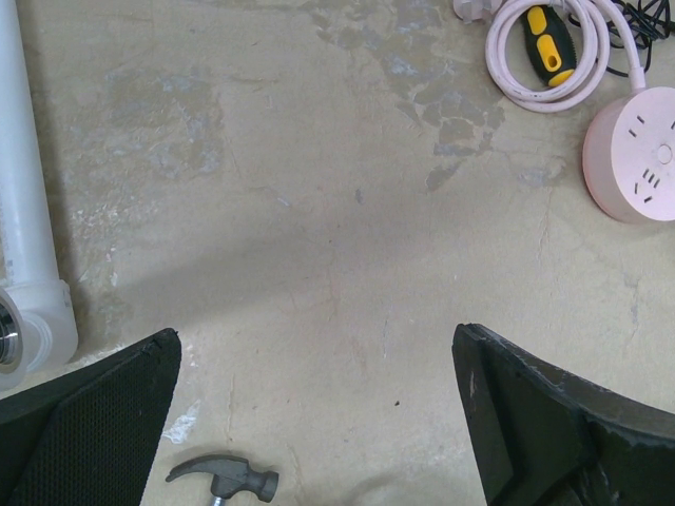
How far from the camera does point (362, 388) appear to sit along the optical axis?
0.31m

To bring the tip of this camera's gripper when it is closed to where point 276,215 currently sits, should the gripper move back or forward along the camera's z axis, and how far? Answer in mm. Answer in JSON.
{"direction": "forward", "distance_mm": 165}

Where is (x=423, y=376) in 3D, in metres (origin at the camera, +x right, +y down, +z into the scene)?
(0.060, 0.086, 0.314)

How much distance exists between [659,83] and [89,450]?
1.562 feet

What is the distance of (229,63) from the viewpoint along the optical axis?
0.32 metres

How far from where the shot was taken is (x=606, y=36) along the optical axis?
34.2 centimetres

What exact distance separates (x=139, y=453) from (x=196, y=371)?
183 millimetres

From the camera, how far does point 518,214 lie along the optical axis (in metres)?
0.34

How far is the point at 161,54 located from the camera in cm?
31.6

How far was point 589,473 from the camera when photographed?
7.1cm

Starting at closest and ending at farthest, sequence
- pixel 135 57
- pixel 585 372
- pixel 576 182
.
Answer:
pixel 135 57
pixel 585 372
pixel 576 182

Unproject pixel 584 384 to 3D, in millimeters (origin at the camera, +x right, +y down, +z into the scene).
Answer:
(52, 28, 93)

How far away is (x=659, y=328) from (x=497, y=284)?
0.14 metres

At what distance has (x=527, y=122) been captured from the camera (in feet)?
1.17

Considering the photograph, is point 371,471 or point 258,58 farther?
point 258,58

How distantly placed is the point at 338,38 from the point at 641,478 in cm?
34.1

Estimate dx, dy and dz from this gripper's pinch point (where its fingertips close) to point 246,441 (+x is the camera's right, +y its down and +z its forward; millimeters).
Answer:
(-54, 95, 141)

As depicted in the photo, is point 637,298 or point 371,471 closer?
point 371,471

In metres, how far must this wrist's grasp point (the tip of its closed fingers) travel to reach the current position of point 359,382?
0.17

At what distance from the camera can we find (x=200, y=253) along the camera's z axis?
11.88 inches

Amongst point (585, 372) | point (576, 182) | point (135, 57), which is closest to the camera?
point (135, 57)

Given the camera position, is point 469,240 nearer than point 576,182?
Yes

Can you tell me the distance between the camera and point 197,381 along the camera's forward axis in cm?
29.0

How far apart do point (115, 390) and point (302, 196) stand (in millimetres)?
228

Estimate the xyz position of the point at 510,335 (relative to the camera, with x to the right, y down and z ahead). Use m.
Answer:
(0.127, 0.061, 0.328)

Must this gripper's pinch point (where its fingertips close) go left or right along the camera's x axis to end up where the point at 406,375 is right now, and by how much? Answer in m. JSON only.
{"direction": "right", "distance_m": 0.052}

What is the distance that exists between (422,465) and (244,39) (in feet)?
1.06
